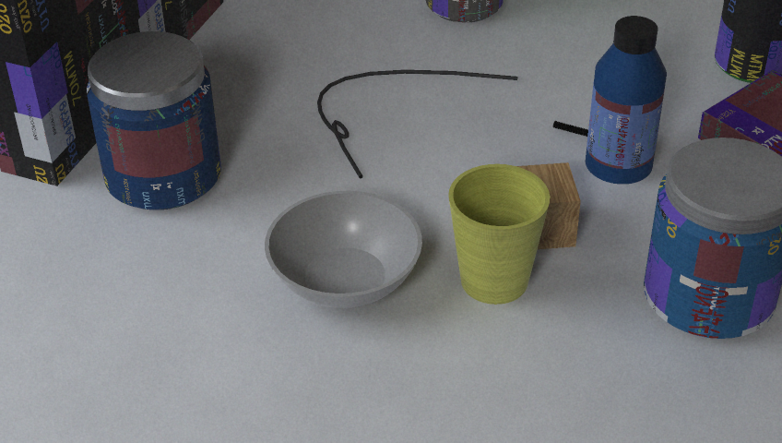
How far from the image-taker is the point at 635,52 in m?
0.933

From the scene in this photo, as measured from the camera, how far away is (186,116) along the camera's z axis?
93.3cm

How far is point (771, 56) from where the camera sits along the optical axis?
42.18 inches

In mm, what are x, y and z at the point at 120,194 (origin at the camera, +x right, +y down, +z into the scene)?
(-199, -20, 975)

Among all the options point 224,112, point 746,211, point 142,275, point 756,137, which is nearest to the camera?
point 746,211

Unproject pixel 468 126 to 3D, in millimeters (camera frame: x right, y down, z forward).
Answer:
(61, -75, 1055)

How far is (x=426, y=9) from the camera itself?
3.888 ft

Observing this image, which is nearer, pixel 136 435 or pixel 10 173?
pixel 136 435

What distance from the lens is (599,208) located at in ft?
3.210

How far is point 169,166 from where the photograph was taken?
0.951 m

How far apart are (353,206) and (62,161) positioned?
233 mm

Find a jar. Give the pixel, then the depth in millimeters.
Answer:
(154,120), 922 millimeters

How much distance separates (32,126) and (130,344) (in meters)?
0.198

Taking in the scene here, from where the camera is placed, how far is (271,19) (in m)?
1.176

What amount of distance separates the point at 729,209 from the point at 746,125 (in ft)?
0.709

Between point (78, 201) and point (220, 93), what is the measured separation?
165 mm

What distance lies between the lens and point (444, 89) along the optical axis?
1.094m

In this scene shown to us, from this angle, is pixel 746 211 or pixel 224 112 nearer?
pixel 746 211
